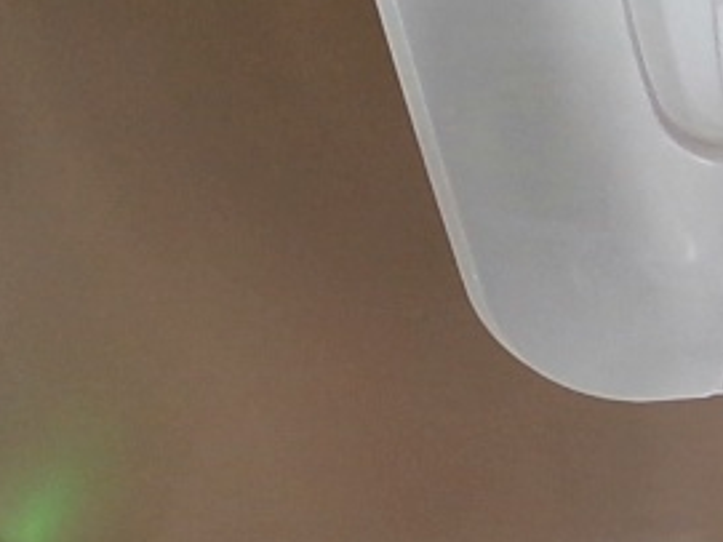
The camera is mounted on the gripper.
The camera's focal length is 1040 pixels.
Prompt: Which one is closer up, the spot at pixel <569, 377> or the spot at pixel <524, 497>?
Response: The spot at pixel <569, 377>.

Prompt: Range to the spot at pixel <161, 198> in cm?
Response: 55.9 cm.

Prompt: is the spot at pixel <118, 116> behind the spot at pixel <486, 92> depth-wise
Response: Yes.

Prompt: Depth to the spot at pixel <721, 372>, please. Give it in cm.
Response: 34.7 cm.

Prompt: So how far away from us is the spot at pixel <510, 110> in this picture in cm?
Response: 30.8 cm.

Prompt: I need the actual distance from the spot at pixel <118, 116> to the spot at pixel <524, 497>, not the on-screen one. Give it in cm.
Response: 32.4 cm.

